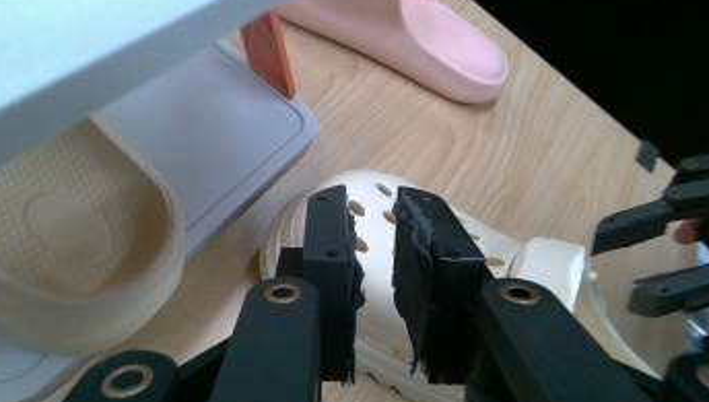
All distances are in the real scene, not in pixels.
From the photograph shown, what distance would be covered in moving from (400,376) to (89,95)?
206mm

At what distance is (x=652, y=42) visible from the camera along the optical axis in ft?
1.97

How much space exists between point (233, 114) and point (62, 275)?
150mm

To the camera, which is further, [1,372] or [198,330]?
[198,330]

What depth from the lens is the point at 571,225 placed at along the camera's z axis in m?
0.38

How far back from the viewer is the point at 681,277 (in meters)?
0.21

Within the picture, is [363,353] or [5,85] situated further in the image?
[363,353]

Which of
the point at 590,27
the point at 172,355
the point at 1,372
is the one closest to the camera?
the point at 1,372

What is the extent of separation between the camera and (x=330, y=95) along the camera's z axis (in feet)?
1.14

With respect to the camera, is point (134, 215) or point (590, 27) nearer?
point (134, 215)

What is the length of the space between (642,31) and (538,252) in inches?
21.19

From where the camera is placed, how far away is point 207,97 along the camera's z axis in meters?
0.28

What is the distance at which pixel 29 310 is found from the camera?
14.9 cm

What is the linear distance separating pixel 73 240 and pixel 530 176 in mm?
347

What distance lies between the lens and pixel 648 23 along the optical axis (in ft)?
1.94

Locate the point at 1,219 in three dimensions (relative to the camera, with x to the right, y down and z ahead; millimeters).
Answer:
(-145, 8, 174)

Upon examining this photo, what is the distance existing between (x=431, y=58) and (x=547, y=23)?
1.184 feet

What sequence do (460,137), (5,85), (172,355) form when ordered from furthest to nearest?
(460,137), (172,355), (5,85)

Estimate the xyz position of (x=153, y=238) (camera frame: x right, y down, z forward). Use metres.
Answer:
(-0.085, 0.016, 0.183)

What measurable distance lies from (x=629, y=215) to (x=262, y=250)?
0.20 meters

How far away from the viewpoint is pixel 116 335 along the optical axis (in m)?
0.18

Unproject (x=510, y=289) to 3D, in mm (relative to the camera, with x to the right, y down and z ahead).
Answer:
(25, 14, 73)

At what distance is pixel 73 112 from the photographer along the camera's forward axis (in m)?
0.08
